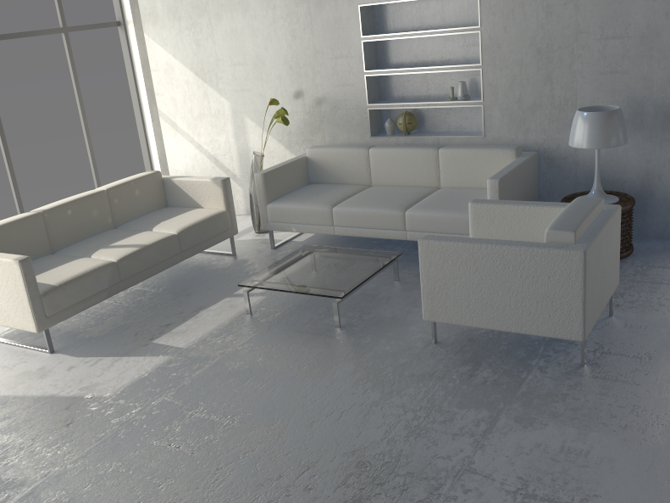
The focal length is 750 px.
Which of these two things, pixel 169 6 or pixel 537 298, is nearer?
pixel 537 298

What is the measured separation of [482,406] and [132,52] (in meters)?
6.07

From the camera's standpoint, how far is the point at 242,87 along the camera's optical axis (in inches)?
253

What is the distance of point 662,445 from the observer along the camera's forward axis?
2.88 m

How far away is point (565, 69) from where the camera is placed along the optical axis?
5043mm

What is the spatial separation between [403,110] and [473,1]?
970 mm

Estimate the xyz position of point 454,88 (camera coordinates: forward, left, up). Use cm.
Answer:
(569, -89, 122)

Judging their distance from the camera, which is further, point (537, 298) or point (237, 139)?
point (237, 139)

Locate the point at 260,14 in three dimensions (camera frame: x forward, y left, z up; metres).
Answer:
(6.10, 0.60, 1.90)

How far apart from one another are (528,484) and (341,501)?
2.25 ft

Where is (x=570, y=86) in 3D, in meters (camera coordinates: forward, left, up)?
(5.06, -1.56, 1.09)

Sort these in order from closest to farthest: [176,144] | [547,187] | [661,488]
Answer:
1. [661,488]
2. [547,187]
3. [176,144]

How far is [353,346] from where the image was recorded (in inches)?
157

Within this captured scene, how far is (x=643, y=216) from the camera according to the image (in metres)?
5.08

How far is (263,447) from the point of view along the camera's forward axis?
3.14m

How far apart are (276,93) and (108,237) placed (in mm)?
1963

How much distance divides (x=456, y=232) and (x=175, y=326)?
188cm

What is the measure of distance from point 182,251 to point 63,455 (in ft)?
7.05

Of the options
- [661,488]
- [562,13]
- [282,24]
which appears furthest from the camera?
[282,24]

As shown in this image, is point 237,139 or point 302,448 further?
point 237,139

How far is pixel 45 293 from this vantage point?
13.9 ft

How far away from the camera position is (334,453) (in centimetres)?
305

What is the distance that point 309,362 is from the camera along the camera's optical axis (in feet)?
12.6
